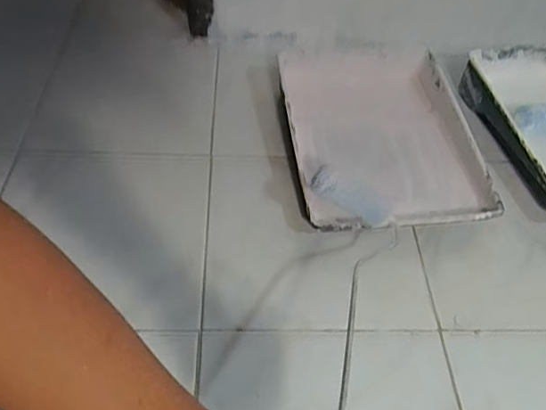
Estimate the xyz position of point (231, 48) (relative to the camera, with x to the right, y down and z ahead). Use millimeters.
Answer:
(-92, -342, 1097)

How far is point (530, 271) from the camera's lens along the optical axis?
739 millimetres

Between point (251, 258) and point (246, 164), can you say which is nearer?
point (251, 258)

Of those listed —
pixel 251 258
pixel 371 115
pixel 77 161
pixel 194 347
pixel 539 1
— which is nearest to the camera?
pixel 194 347

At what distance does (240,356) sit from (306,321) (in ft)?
0.33

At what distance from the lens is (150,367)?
0.28 m

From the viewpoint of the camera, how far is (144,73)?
108.6 cm

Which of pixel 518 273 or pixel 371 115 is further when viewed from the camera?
pixel 371 115

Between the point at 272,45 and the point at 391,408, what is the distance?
31.71 inches

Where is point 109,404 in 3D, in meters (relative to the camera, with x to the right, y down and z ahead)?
(-0.086, 0.104, 0.264)

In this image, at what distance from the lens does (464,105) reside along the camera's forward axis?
970mm

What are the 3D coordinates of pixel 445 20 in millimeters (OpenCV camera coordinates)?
(364, -390, 1062)

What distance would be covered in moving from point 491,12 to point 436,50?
0.13 metres

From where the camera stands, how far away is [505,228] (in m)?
0.77

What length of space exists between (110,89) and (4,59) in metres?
0.22

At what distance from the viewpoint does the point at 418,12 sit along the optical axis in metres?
1.04

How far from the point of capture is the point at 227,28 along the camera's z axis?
1066mm

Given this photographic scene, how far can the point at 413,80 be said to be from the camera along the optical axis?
0.93m

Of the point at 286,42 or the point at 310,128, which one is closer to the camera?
the point at 310,128

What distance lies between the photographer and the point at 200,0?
99.4 centimetres

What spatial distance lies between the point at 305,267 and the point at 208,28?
603 mm

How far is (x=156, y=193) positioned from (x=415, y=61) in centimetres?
53.3

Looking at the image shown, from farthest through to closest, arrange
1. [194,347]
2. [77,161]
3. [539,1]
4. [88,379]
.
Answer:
[539,1], [77,161], [194,347], [88,379]
